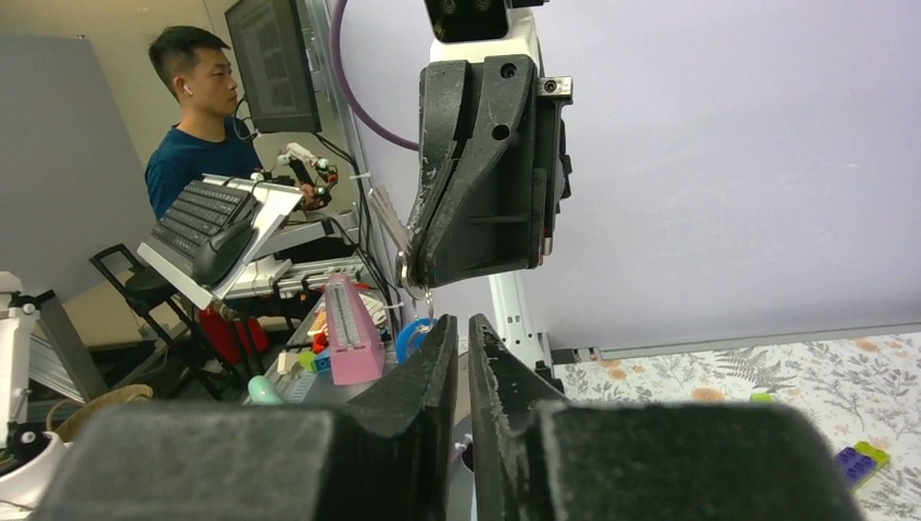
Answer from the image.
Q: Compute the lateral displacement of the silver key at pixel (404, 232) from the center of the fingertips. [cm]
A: 2.2 left
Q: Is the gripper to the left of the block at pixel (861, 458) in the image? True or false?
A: true
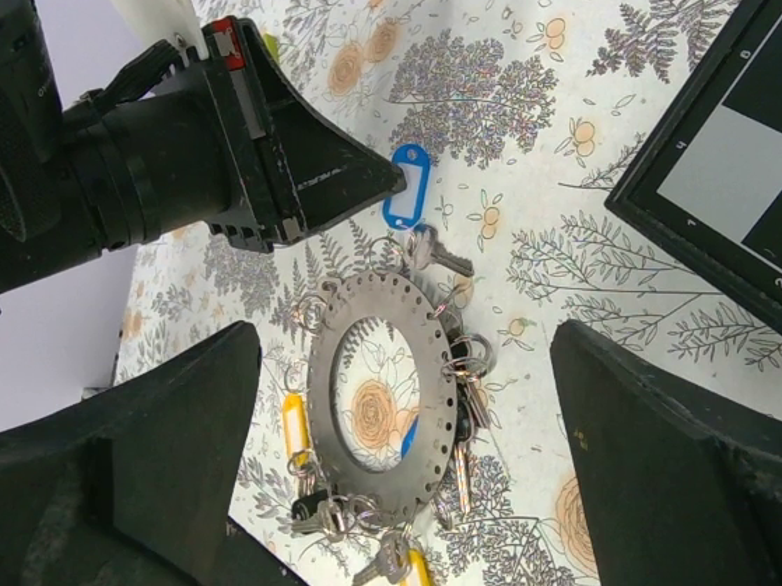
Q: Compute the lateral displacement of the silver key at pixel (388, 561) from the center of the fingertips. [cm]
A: 1.0 left
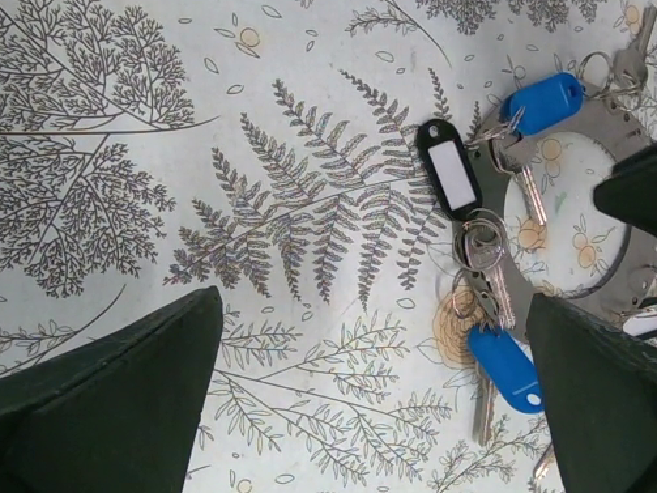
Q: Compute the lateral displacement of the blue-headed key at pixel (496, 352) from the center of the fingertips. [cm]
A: 5.4 right
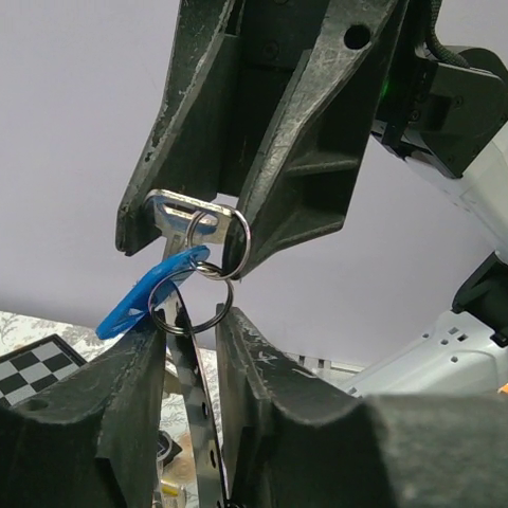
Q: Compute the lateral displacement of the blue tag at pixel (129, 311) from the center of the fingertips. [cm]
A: 1.6 left
